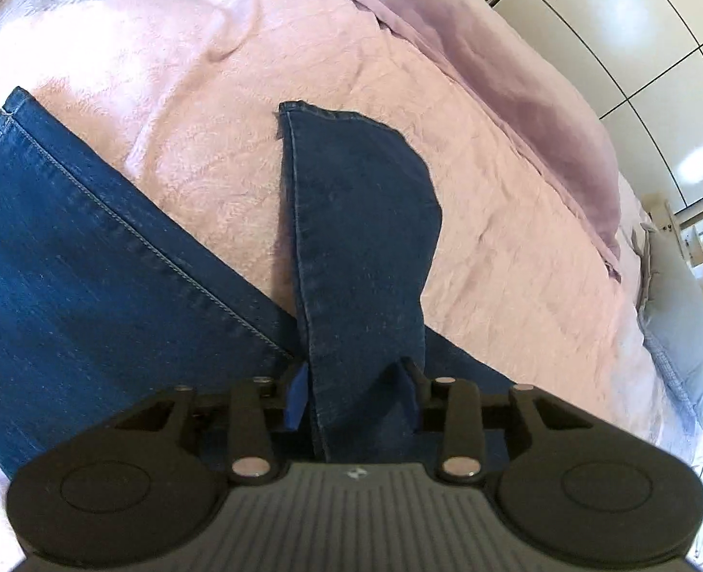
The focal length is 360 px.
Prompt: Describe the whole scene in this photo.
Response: A pair of dark blue jeans lies on a soft pink cover, with one leg folded across. A dark gripper reaches in from the bottom of the view, its fingers close to the denim. Pale floor tiles with dark lines show in the top right corner.

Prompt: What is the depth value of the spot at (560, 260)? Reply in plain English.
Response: Approximately 451 millimetres.

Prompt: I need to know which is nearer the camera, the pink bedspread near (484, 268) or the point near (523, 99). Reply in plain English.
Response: The pink bedspread, it seems.

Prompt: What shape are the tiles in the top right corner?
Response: They look square or rectangular, with straight edges.

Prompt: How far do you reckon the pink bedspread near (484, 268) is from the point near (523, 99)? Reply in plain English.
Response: About 338 millimetres, straight-line.

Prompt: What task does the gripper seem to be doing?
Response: Folding or handling clothing.

